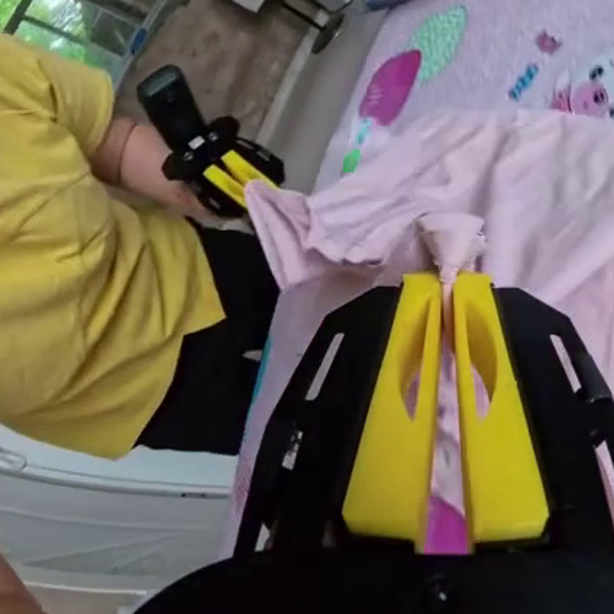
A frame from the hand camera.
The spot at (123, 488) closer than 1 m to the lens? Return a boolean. False
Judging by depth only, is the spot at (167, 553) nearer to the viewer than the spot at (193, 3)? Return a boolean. True
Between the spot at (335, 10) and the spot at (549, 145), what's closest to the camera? The spot at (549, 145)
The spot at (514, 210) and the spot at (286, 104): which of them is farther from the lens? The spot at (286, 104)
